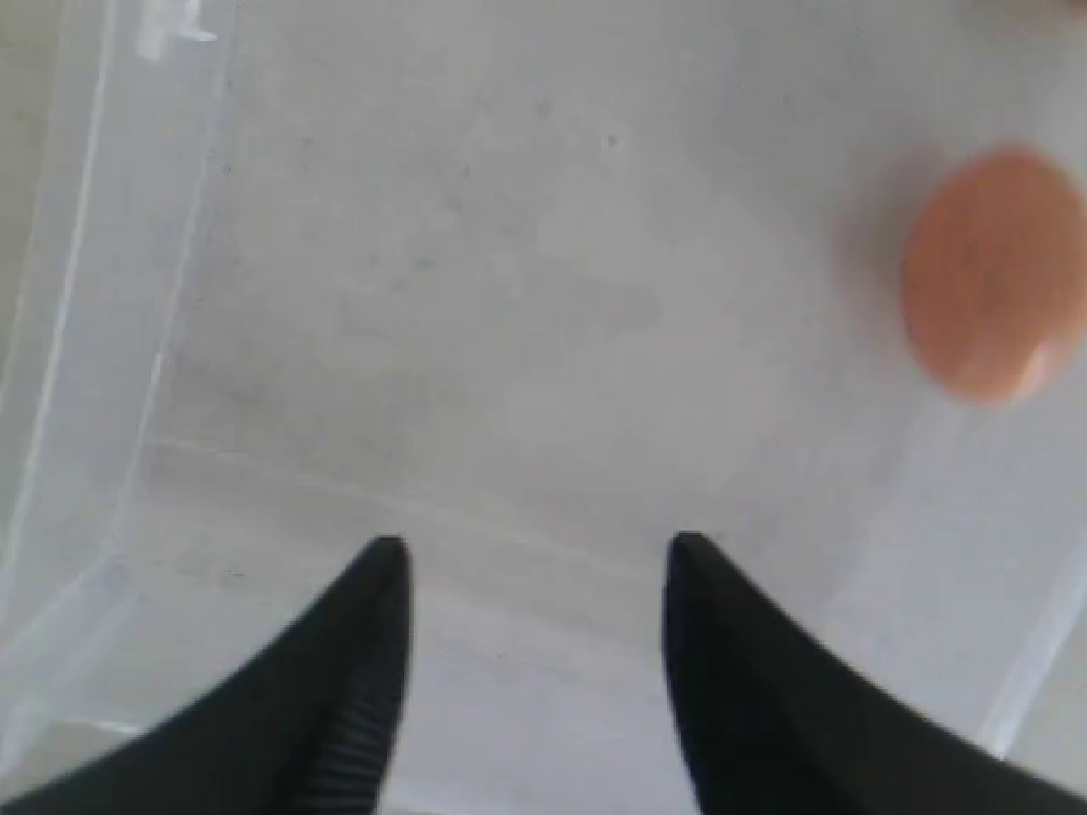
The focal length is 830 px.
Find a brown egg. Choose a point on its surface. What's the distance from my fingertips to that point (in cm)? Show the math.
Where the fingertips would meet: at (537, 595), depth ~ 12.0 cm
Brown egg: at (994, 279), depth ~ 19.5 cm
Forward = object depth - fingertip depth = 19.5 - 12.0 = 7.5 cm
Right of the fingertips ~ 10.5 cm
Down from the fingertips ~ -5.4 cm
Distance = sqrt(forward**2 + right**2 + down**2) = sqrt(7.5**2 + 10.5**2 + (-5.4)**2) = 14.0 cm
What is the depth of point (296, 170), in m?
0.23
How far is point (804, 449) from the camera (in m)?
0.25
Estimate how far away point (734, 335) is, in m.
0.24
